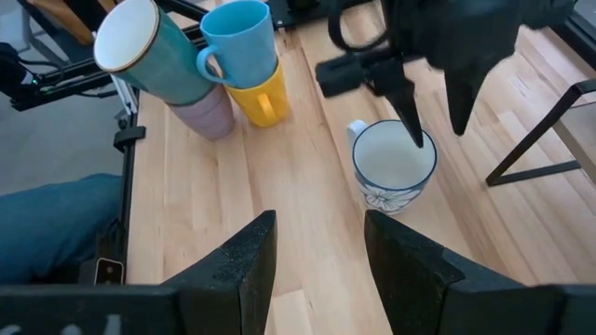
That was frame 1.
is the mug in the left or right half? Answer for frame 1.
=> left
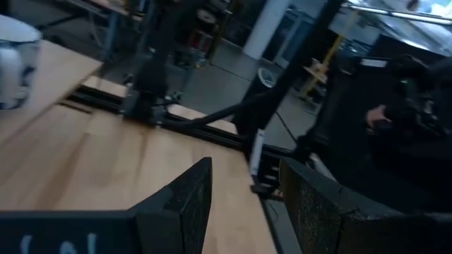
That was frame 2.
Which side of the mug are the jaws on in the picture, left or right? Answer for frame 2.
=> right
